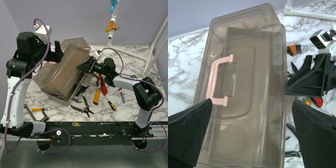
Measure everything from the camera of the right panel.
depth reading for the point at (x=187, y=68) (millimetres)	581
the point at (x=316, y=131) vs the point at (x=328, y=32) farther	point at (x=328, y=32)
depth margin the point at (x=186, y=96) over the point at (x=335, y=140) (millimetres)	480
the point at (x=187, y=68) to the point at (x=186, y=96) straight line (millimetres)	121
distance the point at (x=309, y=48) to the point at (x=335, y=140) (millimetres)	658
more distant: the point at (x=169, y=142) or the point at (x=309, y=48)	point at (x=309, y=48)
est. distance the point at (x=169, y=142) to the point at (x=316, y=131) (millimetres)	89
